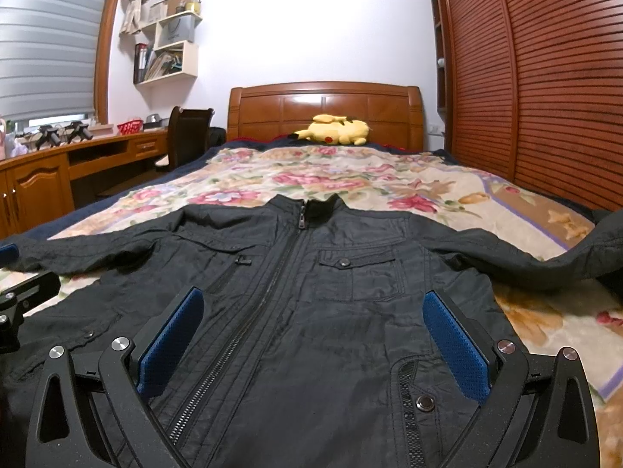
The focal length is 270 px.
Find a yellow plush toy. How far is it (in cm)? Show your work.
Position in the image: (328, 129)
Opposite edges: (309, 126), (368, 133)
Size in pixels = √((368 - 309)² + (133 - 126)²) = 59 px
Real size ≈ 38.0 cm
Distance from the camera = focal length × real size / size in pixels = 270 × 38.0 / 59 = 173.9 cm
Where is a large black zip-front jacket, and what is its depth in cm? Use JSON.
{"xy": [309, 364], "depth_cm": 18.4}
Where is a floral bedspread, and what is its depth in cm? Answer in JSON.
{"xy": [474, 199], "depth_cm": 60.6}
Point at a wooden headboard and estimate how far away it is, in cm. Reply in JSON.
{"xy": [263, 113], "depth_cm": 185.6}
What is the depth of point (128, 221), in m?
0.539
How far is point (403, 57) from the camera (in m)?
1.713
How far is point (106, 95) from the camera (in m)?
1.407
